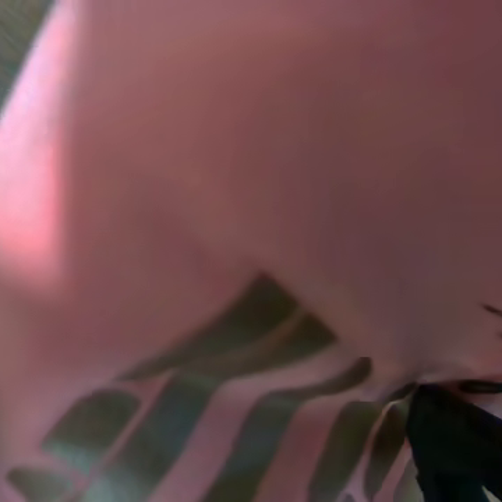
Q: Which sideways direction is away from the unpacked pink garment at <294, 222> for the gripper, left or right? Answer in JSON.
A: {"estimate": "left"}
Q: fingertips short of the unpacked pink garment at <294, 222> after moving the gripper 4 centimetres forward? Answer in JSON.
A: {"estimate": false}
